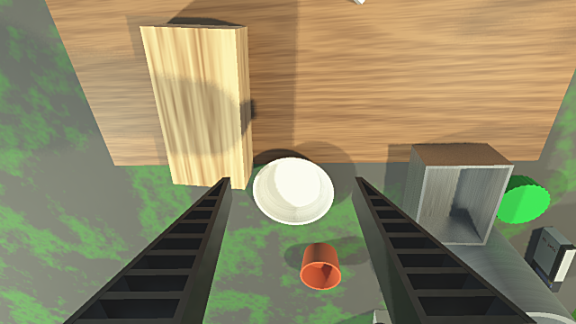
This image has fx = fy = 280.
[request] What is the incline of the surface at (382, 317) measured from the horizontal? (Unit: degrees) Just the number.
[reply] 90
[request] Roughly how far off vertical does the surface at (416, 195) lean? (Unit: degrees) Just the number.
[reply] 1
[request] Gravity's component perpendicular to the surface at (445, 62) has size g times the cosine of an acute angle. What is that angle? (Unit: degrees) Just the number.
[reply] 0
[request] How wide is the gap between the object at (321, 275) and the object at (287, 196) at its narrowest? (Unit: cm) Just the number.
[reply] 4.1
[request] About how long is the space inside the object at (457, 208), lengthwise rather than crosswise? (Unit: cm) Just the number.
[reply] 7.3
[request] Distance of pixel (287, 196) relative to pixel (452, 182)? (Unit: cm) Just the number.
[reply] 14.9
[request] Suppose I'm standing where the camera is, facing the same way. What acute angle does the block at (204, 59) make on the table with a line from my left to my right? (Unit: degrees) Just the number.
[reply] 89
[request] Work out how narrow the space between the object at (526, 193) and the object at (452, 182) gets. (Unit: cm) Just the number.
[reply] 1.2
